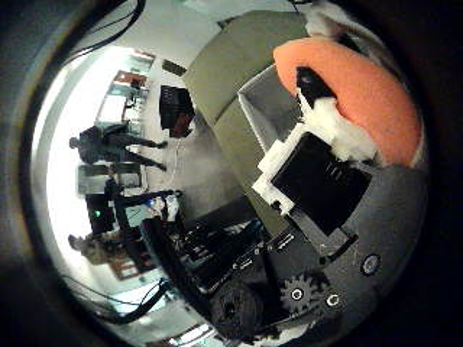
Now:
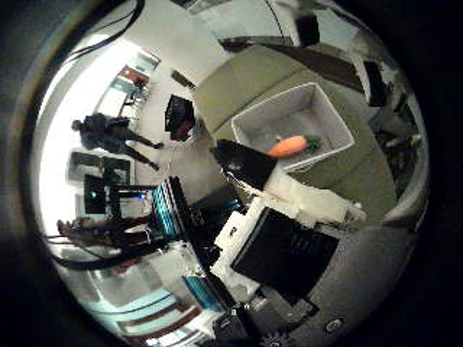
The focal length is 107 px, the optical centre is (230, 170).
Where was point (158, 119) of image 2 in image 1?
[159, 116]
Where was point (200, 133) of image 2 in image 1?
[203, 125]
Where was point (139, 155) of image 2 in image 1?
[143, 159]
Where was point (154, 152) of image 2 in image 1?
[159, 152]
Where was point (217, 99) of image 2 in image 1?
[214, 74]
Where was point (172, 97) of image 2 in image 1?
[164, 87]
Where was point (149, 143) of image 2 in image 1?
[152, 144]
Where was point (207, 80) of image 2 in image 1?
[199, 57]
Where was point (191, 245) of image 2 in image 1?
[195, 309]
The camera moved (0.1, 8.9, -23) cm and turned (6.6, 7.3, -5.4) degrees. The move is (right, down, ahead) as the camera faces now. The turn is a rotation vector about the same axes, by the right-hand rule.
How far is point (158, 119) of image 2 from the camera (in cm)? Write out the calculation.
In image 1: (159, 116)
Lens distortion: too large to triangulate
Depth ≈ 217.3 cm
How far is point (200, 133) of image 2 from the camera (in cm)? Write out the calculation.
In image 1: (203, 125)
Lens distortion: small
Without the rotation = (203, 125) rotated by (-6.6, -7.3, 5.4) degrees = (193, 135)
Disparity in x = 193 - 200 = -7 px, too small to triangulate
Depth ≈ 138.8 cm
